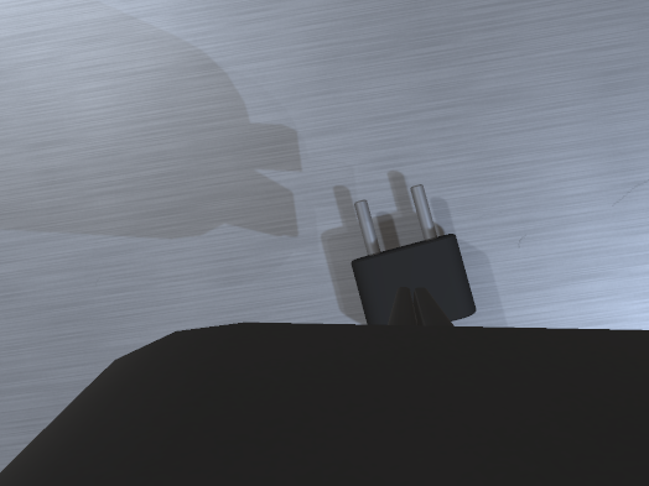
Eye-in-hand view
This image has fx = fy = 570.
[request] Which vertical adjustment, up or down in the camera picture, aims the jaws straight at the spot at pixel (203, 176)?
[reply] up
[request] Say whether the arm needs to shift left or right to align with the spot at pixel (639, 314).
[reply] right
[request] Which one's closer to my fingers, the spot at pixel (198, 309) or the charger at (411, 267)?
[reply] the charger at (411, 267)
